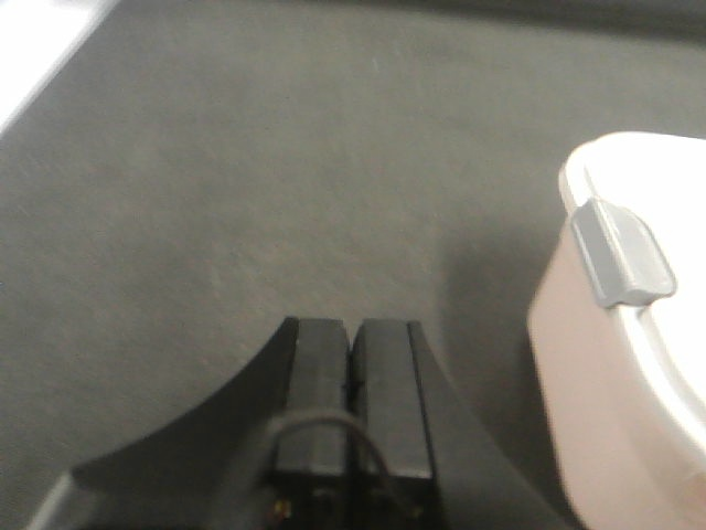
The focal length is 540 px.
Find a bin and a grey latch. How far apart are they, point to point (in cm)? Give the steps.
Bin: pixel (618, 420), depth ≈ 26.6 cm
Grey latch: pixel (620, 255), depth ≈ 25.9 cm
Offset across the image ≈ 8.0 cm
Depth offset = 26.6 − 25.9 = 0.7 cm
Total distance = √(offset across the image² + depth offset²) = √(8.0² + 0.7²) = 8.0 cm
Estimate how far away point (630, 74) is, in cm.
80.3
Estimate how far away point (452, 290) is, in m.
0.45
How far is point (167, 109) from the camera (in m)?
0.59
